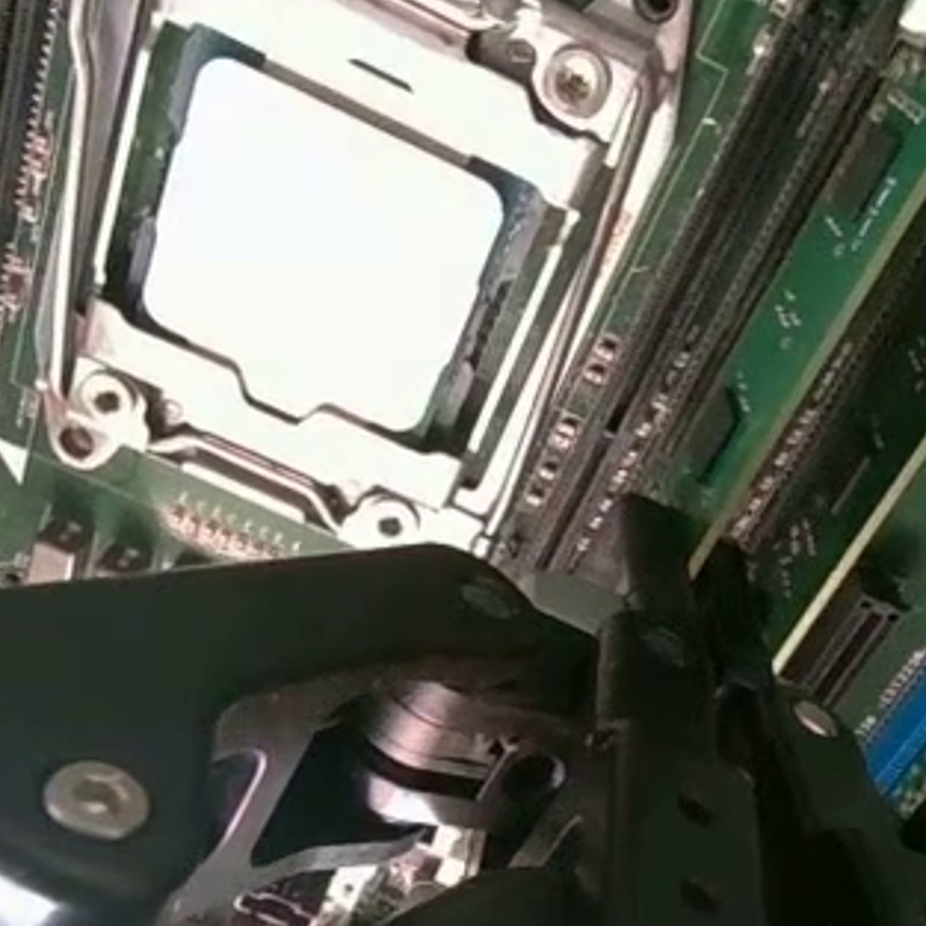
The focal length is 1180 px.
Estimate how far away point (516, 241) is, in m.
0.16
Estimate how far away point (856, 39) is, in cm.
14.3
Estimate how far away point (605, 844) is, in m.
0.09
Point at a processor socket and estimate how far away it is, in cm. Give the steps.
Location: (362, 173)
Edges: (67, 202), (614, 263)
Span in pixels = sqrt((614 - 67)^2 + (263 - 202)^2) = 550 px
Physical span ≈ 7.7 cm
Distance from the camera = focal length * physical span / span in pixels = 1180 * 7.7 / 550 = 16.5 cm
